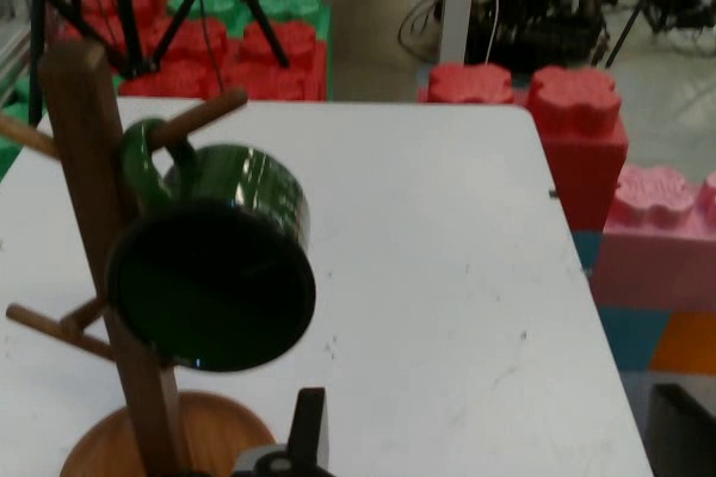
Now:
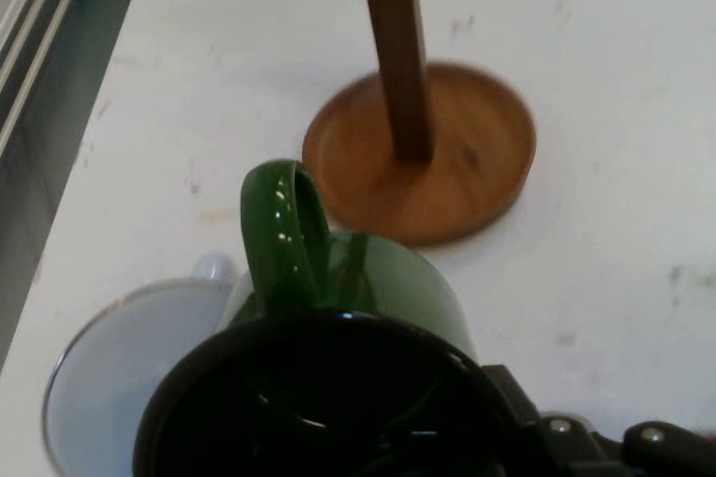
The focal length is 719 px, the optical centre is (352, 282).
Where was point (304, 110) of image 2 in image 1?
[79, 420]
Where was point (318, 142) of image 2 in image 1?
[77, 466]
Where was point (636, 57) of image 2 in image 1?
[382, 408]
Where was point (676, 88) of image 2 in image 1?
[409, 443]
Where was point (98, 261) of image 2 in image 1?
out of view
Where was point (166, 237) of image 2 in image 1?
out of view
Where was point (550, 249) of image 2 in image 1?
out of view
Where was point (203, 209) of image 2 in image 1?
out of view
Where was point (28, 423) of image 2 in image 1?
out of view
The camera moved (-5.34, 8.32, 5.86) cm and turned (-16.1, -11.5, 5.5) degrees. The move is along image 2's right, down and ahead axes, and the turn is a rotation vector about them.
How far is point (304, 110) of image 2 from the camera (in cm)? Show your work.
In image 1: (79, 420)
Lens distortion: small
Corrected for the turn = (79, 420) rotated by (16.1, 11.5, -5.5) degrees = (242, 231)
Parallax in y = 231 − 110 = 121 px
Pixels from centre = 231 − 282 = -51 px
Depth = (focal length × move down − pixels from centre × move ahead) / parallax = (719 × 8.32 − (-51) × 5.86) / 121 = (5982.08 − (-298.86)) / 121 = 6280.94 / 121 = 51.9 cm
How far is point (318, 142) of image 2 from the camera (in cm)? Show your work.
In image 1: (77, 466)
Lens distortion: small
Corrected for the turn = (77, 466) rotated by (16.1, 11.5, -5.5) degrees = (247, 272)
Parallax in y = 272 − 142 = 130 px
Pixels from centre = 272 − 282 = -10 px
Depth = (focal length × move down − pixels from centre × move ahead) / parallax = (719 × 8.32 − (-10) × 5.86) / 130 = (5982.08 − (-58.6)) / 130 = 6040.68 / 130 = 46.5 cm
